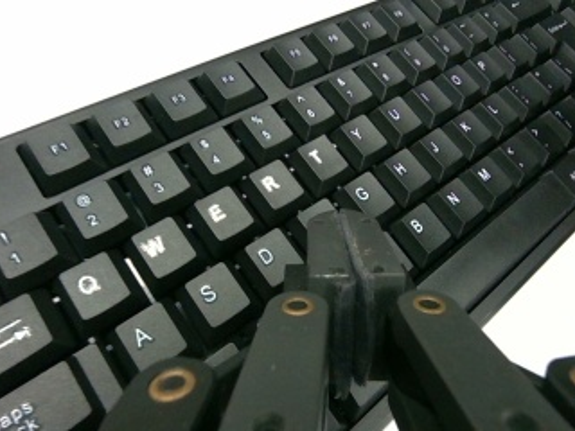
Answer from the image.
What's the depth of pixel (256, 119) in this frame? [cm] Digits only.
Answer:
12.8
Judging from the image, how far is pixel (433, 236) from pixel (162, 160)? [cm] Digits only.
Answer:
8.7
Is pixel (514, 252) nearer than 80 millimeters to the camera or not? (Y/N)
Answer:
N
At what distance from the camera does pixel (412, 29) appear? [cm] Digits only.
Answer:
16.6
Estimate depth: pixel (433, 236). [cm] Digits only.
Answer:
12.4
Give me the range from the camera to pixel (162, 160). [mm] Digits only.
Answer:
116
